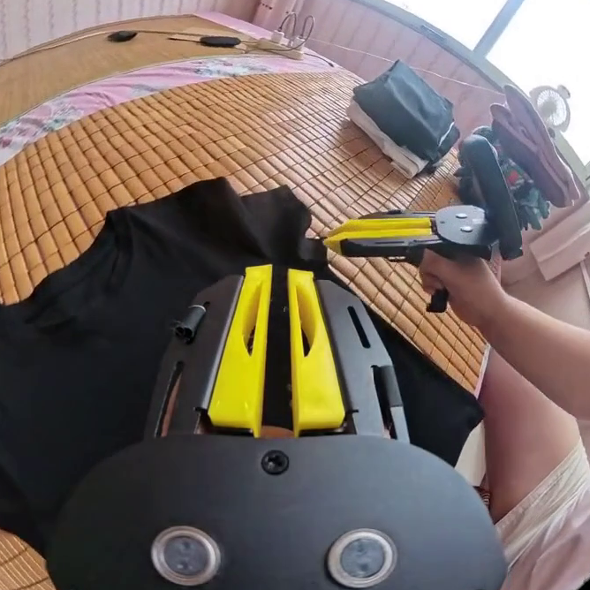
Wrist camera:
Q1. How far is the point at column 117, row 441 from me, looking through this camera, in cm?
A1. 17.4 cm

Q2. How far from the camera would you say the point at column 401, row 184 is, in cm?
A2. 49.3 cm

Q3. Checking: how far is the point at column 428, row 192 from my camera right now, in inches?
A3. 20.7 in

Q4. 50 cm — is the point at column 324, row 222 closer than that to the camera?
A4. yes

